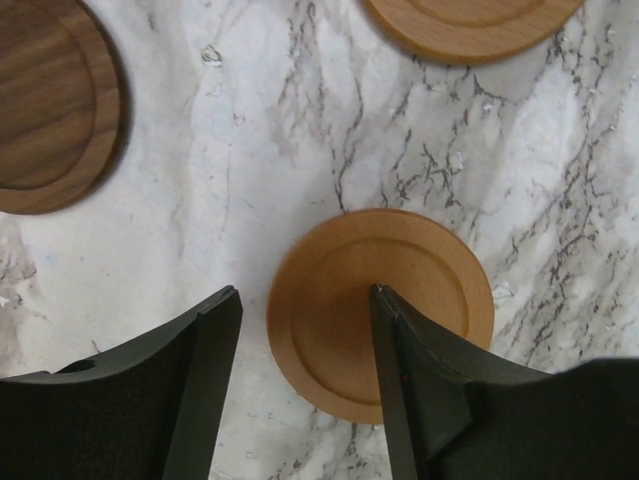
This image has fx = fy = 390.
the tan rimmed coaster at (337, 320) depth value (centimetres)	15.8
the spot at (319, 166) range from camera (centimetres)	15.1
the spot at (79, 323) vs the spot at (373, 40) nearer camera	spot at (373, 40)
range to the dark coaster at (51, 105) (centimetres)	14.6
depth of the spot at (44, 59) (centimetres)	14.3
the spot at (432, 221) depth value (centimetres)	15.0
